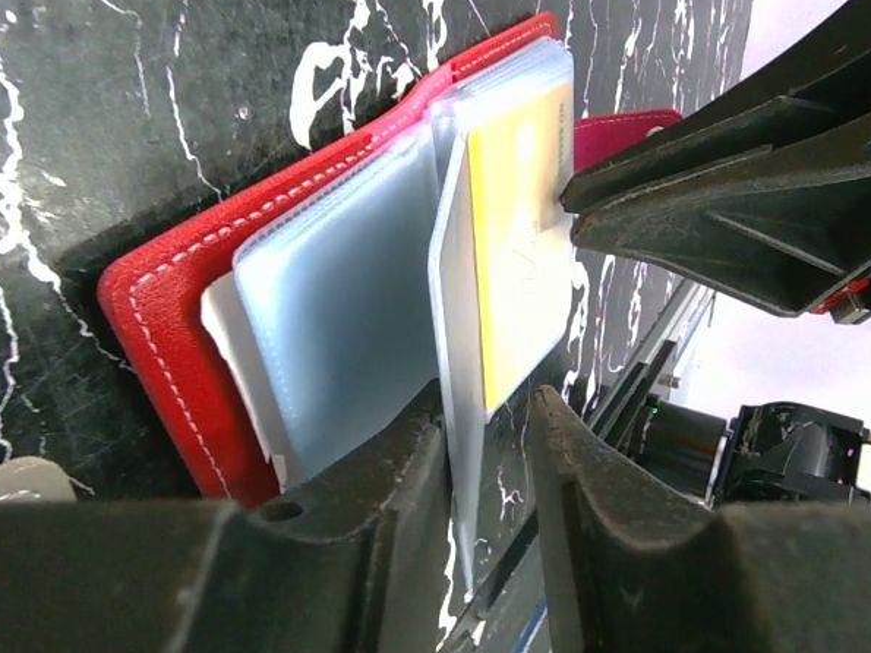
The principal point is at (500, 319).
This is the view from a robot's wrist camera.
- With x right, y down, z forward as the camera axes, give the position of the gold VIP card relative to the gripper's fingertips in inches.
= (0.3, -2.5, 0.6)
